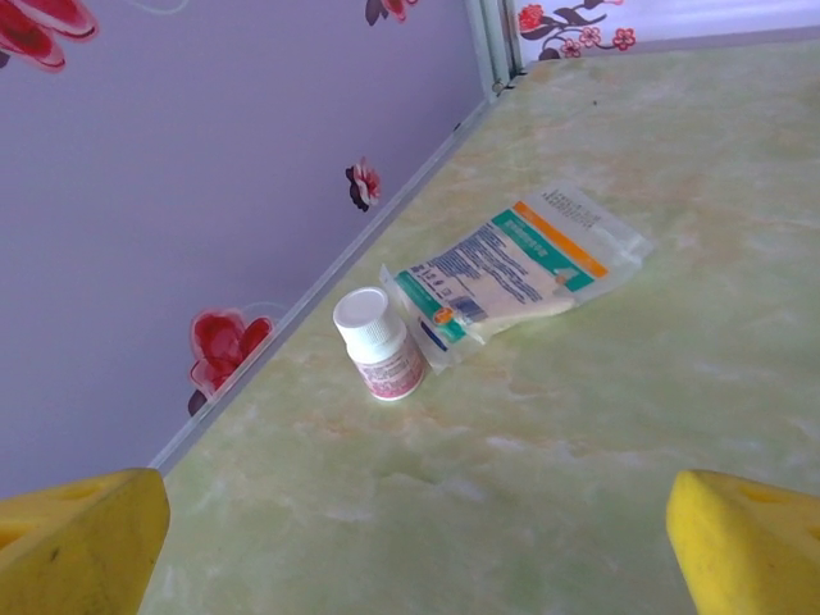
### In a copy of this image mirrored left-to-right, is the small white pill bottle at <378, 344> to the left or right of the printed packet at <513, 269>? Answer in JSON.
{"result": "right"}

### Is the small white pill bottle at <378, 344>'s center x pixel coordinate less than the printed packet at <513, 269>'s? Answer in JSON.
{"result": "yes"}

